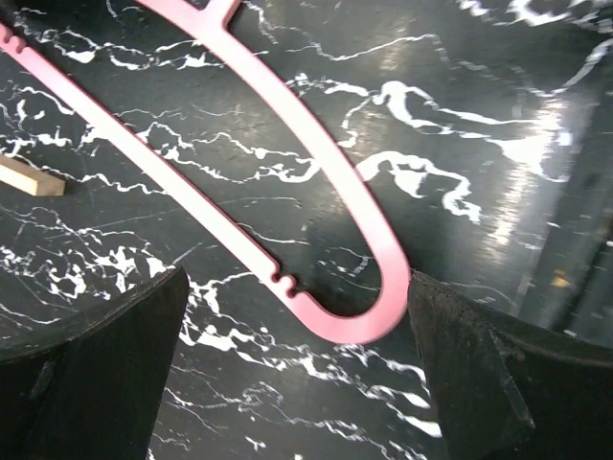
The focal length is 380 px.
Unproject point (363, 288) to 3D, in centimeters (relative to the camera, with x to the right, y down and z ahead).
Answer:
(4.1, 3.6, 24.1)

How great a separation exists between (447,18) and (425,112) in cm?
5.1

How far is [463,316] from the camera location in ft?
0.319

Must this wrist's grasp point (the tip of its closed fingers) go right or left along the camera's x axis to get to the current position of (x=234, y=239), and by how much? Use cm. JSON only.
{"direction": "left", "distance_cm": 4.3}

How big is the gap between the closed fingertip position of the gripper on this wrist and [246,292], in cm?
12.6

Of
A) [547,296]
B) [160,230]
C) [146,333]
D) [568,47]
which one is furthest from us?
[160,230]

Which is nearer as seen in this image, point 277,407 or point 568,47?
point 568,47

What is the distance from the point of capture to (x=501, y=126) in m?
0.206

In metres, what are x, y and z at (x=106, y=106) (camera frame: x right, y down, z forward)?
(-0.147, -0.096, 0.284)

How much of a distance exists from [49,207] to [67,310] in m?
0.090

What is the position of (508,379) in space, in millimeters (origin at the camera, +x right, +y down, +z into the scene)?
(42, 30, 76)

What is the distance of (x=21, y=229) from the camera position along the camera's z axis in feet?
1.079

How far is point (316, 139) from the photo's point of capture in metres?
0.236

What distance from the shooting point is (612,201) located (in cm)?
19.5

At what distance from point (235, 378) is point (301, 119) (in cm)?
19.1

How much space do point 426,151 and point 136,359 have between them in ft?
0.608

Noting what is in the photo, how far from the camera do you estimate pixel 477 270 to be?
21.9cm

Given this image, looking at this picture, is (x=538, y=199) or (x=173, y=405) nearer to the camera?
(x=538, y=199)

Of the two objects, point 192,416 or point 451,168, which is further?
point 192,416

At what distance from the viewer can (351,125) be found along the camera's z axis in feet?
0.756

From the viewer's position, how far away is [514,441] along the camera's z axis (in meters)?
0.074

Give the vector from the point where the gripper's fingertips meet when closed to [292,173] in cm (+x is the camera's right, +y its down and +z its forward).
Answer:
(-0.3, -5.7, 9.7)

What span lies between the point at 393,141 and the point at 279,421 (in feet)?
0.691

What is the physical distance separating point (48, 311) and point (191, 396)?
15.5cm

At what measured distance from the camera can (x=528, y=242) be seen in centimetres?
20.9

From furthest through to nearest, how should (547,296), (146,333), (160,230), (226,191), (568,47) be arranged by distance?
(160,230), (226,191), (547,296), (568,47), (146,333)

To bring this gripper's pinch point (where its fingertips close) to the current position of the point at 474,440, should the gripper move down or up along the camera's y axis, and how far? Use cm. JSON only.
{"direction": "down", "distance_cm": 3.2}
